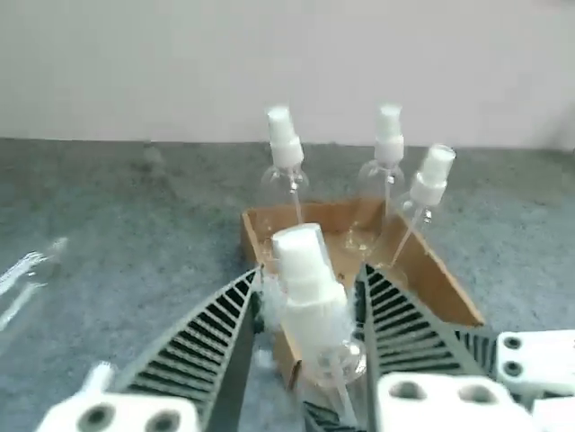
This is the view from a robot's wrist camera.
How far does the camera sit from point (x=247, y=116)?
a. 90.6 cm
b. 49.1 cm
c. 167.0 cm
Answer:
b
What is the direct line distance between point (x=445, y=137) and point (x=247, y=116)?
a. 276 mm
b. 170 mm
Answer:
a
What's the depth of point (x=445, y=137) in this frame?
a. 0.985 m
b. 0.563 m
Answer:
b
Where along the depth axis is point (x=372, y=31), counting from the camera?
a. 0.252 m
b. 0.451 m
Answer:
b
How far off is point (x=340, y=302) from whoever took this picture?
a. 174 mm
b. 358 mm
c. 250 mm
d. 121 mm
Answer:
d
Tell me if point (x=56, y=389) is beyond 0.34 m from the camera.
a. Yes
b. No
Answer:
b
